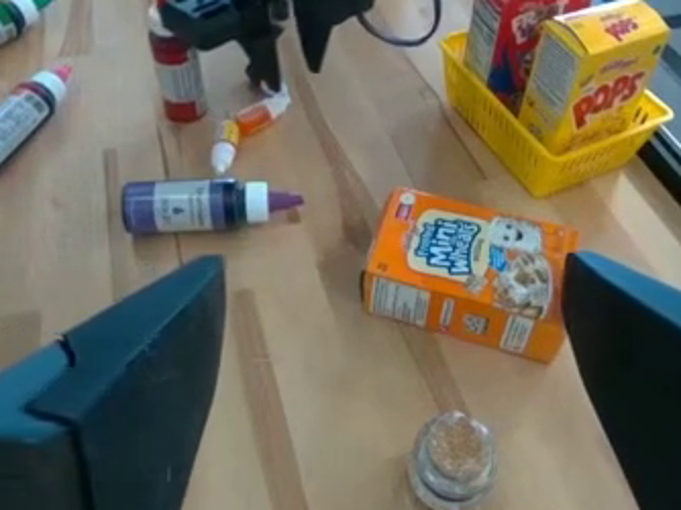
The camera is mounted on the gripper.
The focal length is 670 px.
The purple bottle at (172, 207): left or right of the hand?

Should be left.

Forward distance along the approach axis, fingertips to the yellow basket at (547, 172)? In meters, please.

The yellow basket at (547, 172) is 0.337 m ahead.

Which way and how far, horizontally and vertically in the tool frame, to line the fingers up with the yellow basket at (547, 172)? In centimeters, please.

To center the yellow basket at (547, 172) on the tool axis, the gripper moves 12.9 cm to the right and 10.6 cm down.

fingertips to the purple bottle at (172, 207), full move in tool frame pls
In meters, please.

The TCP reaches the purple bottle at (172, 207) after a tool-frame translation of 0.125 m to the left, 0.118 m down and 0.303 m forward.

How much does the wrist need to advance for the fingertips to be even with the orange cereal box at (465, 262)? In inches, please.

10.1 in along the approach axis.

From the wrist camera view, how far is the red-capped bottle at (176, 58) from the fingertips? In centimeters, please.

41.3 cm.

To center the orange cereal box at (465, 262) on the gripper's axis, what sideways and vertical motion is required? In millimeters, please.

Move 60 mm to the right and 133 mm down.

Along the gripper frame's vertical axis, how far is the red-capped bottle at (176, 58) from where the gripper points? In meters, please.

For the arm to point straight at the red-capped bottle at (176, 58), its up/down shift in gripper coordinates is 0.036 m down.

